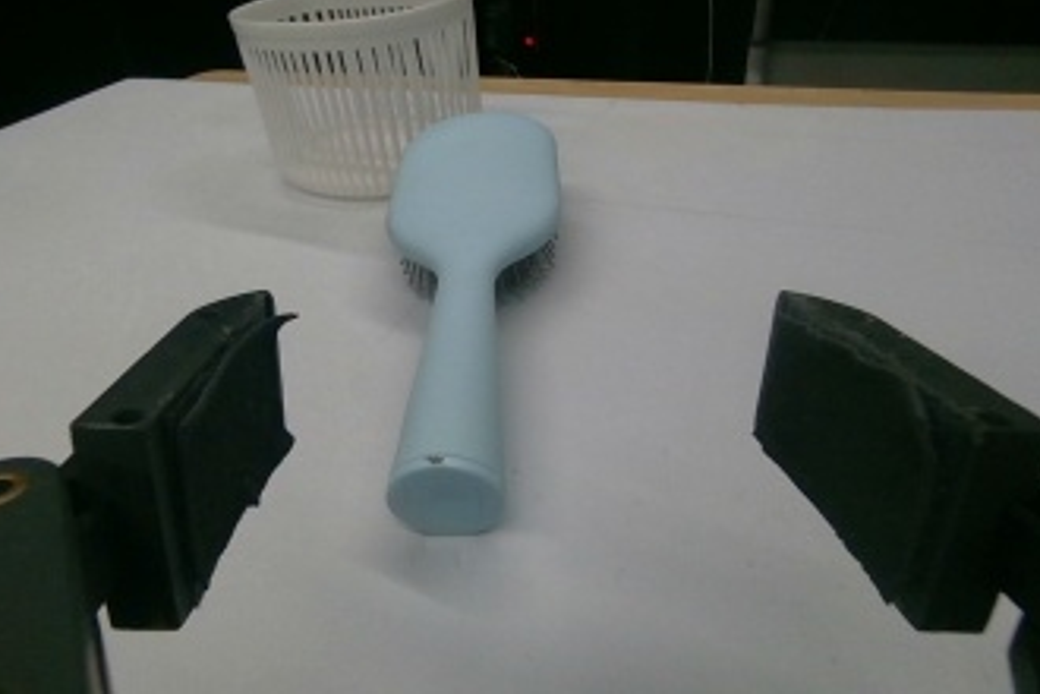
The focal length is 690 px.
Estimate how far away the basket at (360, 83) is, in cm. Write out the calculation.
Actual size: about 11.9 cm
Opposite edges: (251, 76), (477, 57)
Size in pixels = sqrt((477 - 251)^2 + (76 - 57)^2) = 227 px
Distance = focal length * actual size / size in pixels = 690 * 11.9 / 227 = 36.2 cm
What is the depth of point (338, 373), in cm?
25.0
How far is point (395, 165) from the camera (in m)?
0.356
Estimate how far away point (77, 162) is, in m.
0.489
